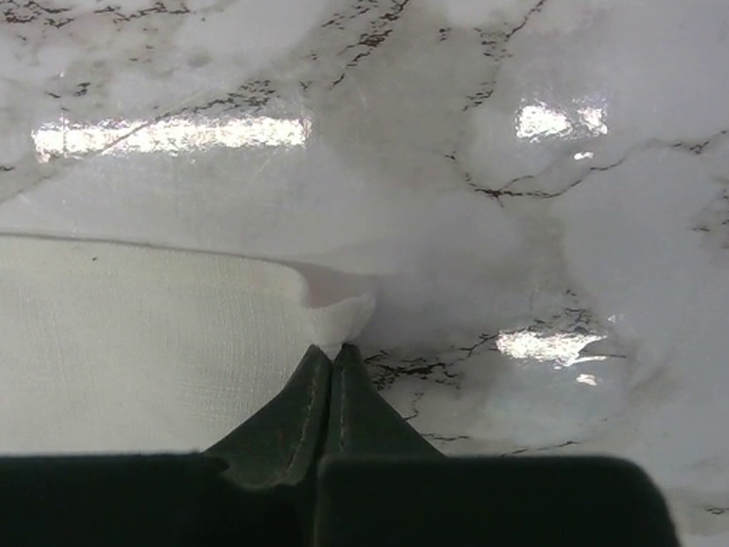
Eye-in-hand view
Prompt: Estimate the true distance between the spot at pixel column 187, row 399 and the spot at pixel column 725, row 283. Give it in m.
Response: About 0.145 metres

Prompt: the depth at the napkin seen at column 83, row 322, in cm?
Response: About 16.1 centimetres

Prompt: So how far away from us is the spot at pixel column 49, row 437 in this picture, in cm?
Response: About 17.6 centimetres

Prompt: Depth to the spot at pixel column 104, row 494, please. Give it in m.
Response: About 0.032 metres

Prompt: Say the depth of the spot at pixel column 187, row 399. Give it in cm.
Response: About 16.4 centimetres

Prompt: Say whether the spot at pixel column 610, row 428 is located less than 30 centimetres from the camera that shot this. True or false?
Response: True

